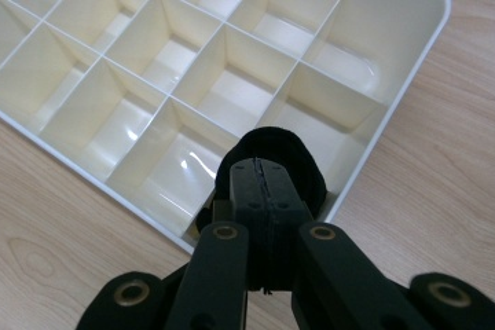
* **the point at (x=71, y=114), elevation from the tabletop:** 3.7 centimetres
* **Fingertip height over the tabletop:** 10.8 centimetres
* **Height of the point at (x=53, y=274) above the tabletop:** 0.0 centimetres
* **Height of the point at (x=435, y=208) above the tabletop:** 0.0 centimetres
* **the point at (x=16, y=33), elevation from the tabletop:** 1.5 centimetres
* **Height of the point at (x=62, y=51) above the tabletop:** 2.2 centimetres
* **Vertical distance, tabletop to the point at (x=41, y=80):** 1.8 centimetres
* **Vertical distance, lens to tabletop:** 21.9 centimetres
